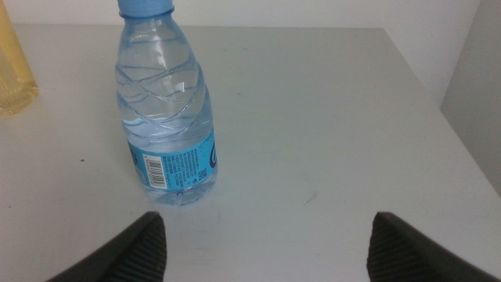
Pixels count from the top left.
the yellow tea bottle near <18, 84> lateral side vs the fingertips: left
the yellow tea bottle near <18, 84> approach depth from the gripper tips: 30.0 cm
